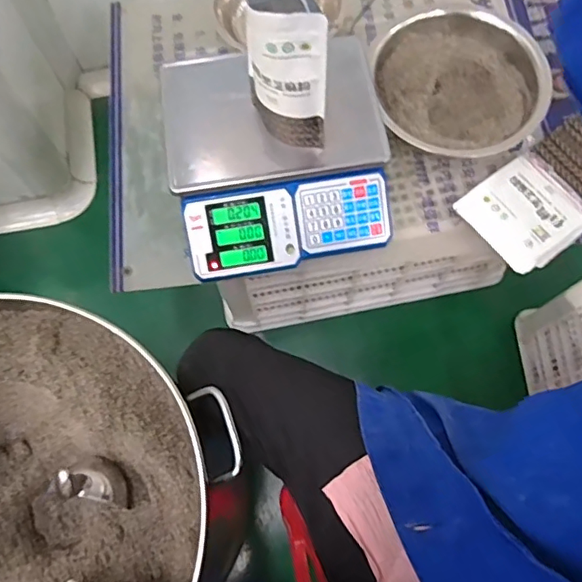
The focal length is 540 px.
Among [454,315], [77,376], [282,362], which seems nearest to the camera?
[77,376]

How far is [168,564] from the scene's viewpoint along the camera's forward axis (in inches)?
23.35

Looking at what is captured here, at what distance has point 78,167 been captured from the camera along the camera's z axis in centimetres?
125.2

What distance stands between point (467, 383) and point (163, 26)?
3.218ft

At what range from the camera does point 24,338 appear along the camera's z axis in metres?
0.610

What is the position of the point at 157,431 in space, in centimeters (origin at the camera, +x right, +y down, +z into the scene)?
(-14.6, 15.3, 58.4)

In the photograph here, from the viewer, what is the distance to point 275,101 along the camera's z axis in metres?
0.657

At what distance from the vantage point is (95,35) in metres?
1.188

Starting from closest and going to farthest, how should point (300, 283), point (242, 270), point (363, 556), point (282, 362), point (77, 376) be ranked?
1. point (363, 556)
2. point (77, 376)
3. point (282, 362)
4. point (242, 270)
5. point (300, 283)

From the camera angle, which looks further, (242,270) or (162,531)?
(242,270)

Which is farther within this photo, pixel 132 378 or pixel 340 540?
pixel 132 378

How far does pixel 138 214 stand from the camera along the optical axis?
2.743ft

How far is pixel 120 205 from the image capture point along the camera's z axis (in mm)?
844

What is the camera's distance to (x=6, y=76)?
0.926 meters

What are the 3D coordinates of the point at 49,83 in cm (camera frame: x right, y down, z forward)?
(-53.7, -46.1, 119.5)

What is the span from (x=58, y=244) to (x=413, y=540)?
43.49 inches

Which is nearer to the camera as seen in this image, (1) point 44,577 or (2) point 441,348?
(1) point 44,577

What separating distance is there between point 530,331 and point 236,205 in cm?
68.5

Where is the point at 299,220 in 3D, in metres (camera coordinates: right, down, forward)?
(0.012, -0.100, 0.755)

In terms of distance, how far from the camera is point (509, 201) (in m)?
0.797

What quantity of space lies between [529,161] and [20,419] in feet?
2.567

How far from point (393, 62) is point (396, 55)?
1.9 cm

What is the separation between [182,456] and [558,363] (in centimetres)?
71.7
